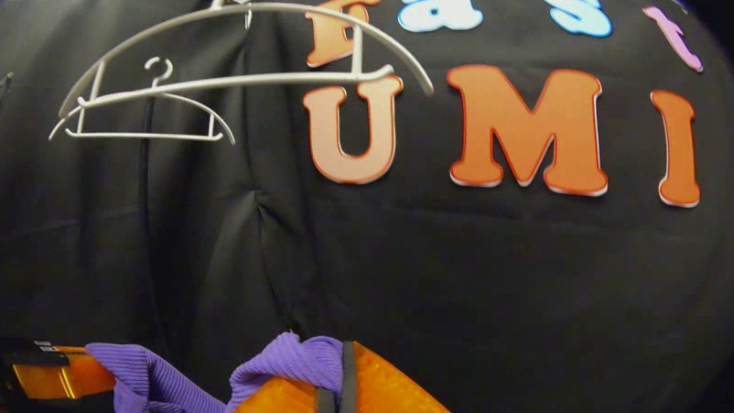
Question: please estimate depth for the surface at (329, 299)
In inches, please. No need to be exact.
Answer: 33 in.

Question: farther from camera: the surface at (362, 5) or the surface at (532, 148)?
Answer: The surface at (362, 5).

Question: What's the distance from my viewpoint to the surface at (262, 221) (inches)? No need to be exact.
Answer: 39 in.

